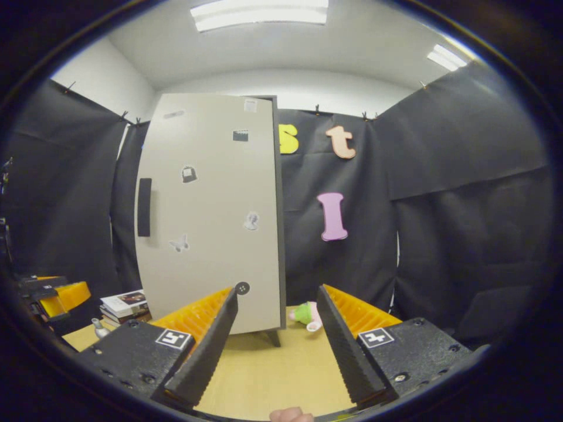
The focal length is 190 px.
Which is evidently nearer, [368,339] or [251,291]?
[368,339]

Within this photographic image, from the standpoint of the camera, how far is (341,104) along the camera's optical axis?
1323mm

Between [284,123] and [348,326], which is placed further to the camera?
[284,123]

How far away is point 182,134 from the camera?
0.418 m

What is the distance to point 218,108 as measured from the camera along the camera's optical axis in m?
0.468

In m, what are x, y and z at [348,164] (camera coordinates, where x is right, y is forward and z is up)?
(0.432, 1.129, 0.335)

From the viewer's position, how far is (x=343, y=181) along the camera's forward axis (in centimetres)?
110.4

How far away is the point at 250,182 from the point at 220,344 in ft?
1.459

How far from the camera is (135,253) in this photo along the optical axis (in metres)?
0.871

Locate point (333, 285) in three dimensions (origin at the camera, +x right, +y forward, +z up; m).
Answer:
(0.330, 1.060, -0.518)

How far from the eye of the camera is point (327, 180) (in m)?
1.123

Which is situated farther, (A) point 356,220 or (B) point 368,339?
(A) point 356,220

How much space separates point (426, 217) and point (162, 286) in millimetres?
1200

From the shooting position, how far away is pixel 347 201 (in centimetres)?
109.1

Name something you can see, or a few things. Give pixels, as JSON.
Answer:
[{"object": "books", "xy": [124, 305]}]

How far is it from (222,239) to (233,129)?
34.7cm

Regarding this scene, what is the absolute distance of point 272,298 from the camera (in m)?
0.484

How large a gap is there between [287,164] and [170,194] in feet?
2.720
